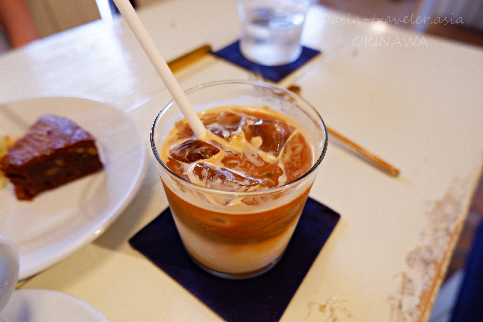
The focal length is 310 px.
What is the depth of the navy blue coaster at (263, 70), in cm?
39.5
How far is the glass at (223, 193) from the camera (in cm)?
17.8
